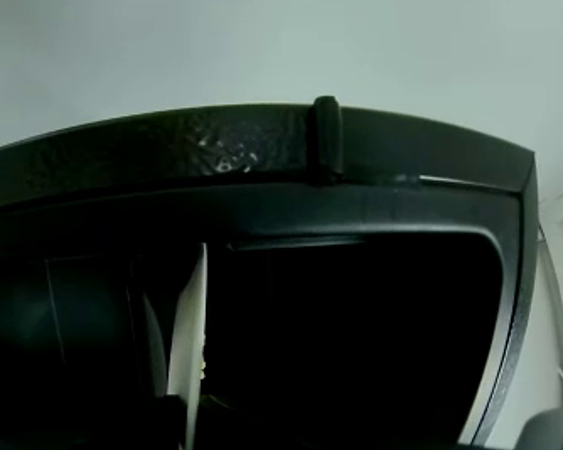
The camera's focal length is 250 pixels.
Tell me the distance between the fridge at (150,171) and pixel (221,135). Answer in inches. Digits only.
0.9
What is the direct line distance between pixel (39,192) and pixel (90,101), in inches? Digits only.
17.8
Depth estimate for the fridge at (150,171), please. Answer in inches. Digits only.
2.5
what's the real distance pixel (321,194) to pixel (351,228)
Answer in inches. Digits only.
0.6
How much further from the camera does pixel (90,101) appear to be than pixel (321,194), in inches? Digits only.
11.0
the depth at pixel (351,228), in inches? Digits only.
3.3
Depth estimate for pixel (221,135), please. Answer in inches. Digits only.
2.7
Say the depth of pixel (39,192). Answer in inches. Digits only.
2.2
